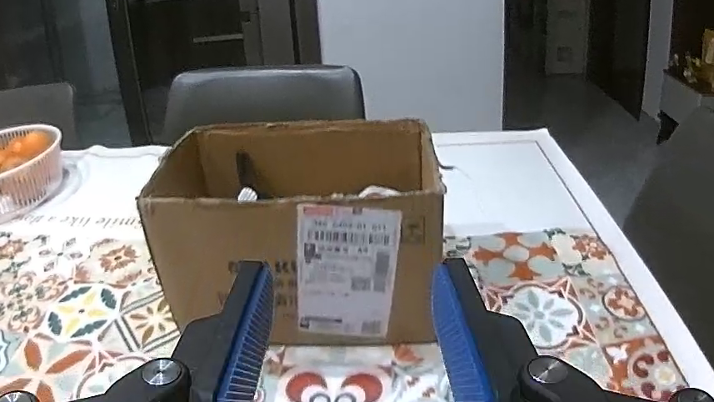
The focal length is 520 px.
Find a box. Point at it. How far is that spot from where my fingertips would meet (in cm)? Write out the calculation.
Where the fingertips would meet: pixel (354, 280), depth ~ 12.9 cm
Box: pixel (197, 228), depth ~ 36.6 cm
Forward = object depth - fingertip depth = 36.6 - 12.9 = 23.7 cm
Right of the fingertips ~ -11.4 cm
Down from the fingertips ~ 3.0 cm
Distance = sqrt(forward**2 + right**2 + down**2) = sqrt(23.7**2 + (-11.4)**2 + 3.0**2) = 26.5 cm
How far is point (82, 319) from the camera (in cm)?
44.4
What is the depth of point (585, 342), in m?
0.383
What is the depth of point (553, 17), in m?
3.369
